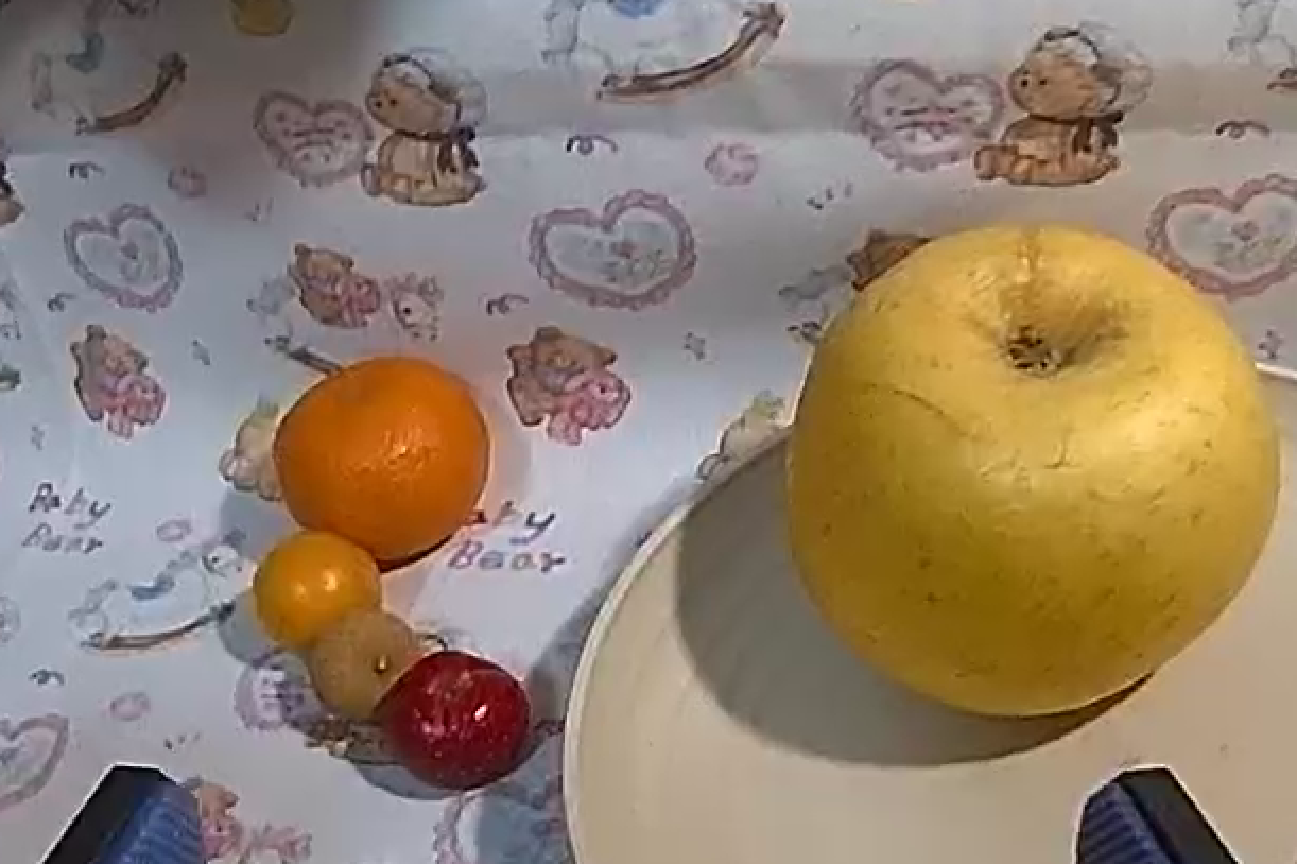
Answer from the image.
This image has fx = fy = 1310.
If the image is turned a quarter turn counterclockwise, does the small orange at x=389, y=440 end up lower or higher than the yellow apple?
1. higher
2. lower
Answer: 2
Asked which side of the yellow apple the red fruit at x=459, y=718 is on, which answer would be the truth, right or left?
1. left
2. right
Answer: 1
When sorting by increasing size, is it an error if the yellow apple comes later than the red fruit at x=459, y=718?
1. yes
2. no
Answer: 2
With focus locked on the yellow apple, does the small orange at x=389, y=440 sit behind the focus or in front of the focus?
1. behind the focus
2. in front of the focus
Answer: 1
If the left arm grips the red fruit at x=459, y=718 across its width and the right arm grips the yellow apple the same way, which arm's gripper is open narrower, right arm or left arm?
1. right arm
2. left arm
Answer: 2
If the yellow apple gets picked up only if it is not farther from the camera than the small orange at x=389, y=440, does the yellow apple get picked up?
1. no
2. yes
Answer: 2
